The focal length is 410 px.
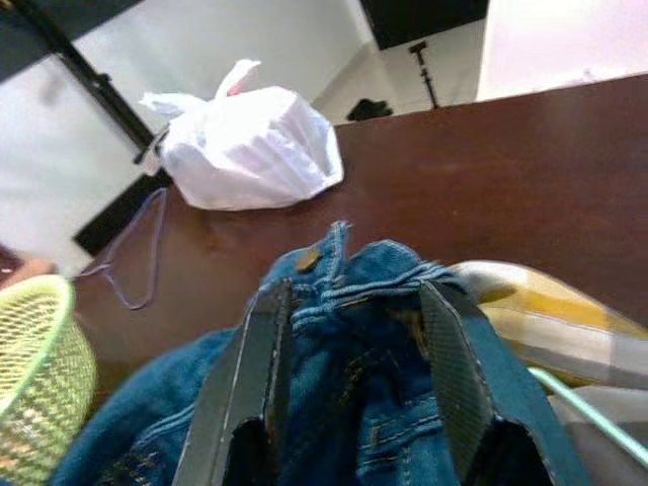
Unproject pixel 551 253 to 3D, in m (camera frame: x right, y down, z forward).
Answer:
(0.145, 0.012, 0.255)

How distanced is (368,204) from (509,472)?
0.35 metres

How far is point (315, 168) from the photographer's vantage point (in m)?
0.47

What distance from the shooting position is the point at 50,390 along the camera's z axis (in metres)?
0.35

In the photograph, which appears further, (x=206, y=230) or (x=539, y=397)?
(x=206, y=230)

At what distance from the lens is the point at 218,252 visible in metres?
0.49

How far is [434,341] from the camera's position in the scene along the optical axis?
9.4 centimetres

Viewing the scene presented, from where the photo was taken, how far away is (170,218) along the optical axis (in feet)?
2.12

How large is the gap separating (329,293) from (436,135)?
0.35 metres

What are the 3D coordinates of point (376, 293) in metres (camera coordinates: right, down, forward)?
(0.017, 0.018, 0.127)

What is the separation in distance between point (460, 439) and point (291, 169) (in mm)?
408

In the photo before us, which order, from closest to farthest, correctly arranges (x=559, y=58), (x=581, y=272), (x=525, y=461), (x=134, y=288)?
(x=525, y=461), (x=581, y=272), (x=134, y=288), (x=559, y=58)

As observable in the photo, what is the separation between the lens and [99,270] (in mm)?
631

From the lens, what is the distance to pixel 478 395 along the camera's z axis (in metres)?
0.07

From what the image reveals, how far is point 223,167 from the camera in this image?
0.46 meters

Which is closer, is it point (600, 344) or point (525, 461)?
point (525, 461)

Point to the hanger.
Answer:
(577, 405)

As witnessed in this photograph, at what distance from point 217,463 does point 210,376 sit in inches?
0.69
